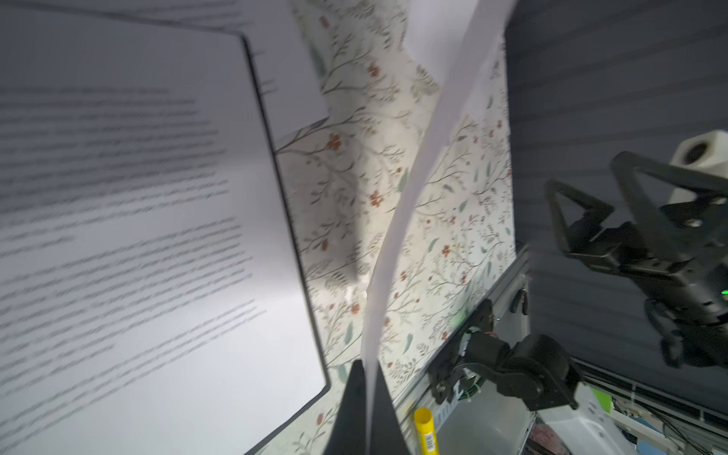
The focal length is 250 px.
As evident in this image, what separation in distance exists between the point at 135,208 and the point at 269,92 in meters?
0.120

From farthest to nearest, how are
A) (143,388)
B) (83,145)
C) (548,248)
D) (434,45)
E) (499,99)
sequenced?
(548,248), (499,99), (434,45), (143,388), (83,145)

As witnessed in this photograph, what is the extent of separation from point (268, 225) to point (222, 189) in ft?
0.140

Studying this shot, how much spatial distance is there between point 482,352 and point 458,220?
0.197 metres

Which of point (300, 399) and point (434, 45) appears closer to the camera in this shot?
point (300, 399)

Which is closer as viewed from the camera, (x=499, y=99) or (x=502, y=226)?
(x=499, y=99)

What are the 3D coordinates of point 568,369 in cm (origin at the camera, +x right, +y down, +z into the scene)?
(27.3, 17.7, 34.1)

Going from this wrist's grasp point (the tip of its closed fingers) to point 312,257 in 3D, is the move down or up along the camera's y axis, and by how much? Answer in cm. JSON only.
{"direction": "up", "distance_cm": 2.5}

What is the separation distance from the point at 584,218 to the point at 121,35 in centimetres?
42.9

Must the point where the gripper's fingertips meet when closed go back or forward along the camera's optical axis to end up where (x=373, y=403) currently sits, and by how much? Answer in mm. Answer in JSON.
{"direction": "back", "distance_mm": 23}

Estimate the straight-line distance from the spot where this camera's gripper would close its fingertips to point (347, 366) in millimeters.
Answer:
211

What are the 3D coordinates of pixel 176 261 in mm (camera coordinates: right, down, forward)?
(-127, 21, 172)

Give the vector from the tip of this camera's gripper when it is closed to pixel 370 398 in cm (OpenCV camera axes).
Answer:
(0.3, -0.5, -2.1)

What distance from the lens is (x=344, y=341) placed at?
0.905ft

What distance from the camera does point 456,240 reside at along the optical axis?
407mm

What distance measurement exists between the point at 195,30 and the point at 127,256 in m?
0.143

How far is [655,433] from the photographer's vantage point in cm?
52.4

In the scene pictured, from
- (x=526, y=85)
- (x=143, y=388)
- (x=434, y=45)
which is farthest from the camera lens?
(x=526, y=85)

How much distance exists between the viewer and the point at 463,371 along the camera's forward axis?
43.7 centimetres

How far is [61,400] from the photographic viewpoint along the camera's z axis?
0.143 m

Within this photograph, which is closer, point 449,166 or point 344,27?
point 344,27

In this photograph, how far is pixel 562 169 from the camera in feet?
1.689

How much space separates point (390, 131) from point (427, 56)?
11.5 centimetres

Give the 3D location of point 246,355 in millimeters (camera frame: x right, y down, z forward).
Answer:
(-96, 98, 208)

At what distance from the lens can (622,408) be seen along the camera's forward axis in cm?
56.6

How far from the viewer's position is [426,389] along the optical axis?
0.390 metres

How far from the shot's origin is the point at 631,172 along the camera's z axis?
0.197m
